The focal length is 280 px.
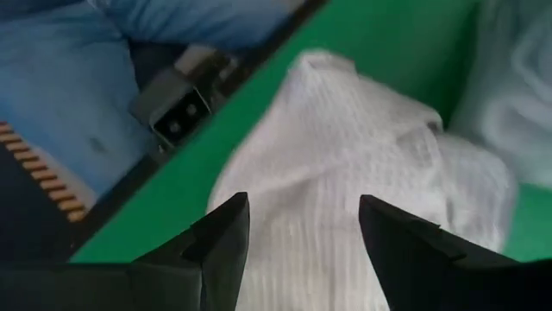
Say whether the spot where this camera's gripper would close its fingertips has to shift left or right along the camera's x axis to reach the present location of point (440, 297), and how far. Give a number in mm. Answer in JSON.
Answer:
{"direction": "right", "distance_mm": 25}

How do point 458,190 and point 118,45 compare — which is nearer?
point 458,190

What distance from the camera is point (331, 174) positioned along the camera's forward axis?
192mm

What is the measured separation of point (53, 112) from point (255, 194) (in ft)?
1.625

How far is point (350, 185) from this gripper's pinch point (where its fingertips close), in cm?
8.7

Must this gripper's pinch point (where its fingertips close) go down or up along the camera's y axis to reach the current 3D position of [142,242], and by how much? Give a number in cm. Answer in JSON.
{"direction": "down", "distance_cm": 4.7}

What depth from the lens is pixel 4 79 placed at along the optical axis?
0.471 m

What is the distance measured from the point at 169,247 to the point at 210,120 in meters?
0.183

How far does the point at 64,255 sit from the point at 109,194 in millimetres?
54

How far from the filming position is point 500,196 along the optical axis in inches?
7.07

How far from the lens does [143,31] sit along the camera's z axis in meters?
0.615

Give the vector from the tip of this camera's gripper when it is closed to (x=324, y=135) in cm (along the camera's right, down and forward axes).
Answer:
(2.1, -3.3, 8.5)

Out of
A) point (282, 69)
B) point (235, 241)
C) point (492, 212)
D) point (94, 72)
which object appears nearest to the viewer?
point (235, 241)

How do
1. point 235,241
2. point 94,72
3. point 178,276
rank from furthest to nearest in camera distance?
point 94,72
point 235,241
point 178,276

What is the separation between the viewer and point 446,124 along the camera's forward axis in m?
0.224

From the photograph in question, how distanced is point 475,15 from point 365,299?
0.264 m

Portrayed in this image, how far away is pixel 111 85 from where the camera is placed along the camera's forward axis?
55.5 centimetres

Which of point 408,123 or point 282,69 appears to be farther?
point 282,69

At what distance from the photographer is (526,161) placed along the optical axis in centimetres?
17.4

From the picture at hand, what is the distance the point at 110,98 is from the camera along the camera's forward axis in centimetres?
54.6

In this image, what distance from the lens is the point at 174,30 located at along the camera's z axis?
0.626 meters

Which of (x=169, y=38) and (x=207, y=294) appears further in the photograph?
(x=169, y=38)

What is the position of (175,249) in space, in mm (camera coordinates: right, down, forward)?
(-23, 21, 63)

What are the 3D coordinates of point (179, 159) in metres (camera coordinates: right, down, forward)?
(-0.081, 0.002, 0.228)

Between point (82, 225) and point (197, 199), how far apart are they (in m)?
0.093

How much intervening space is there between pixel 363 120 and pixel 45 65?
580 mm

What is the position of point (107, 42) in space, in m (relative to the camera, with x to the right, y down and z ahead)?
(-0.356, -0.237, 0.574)
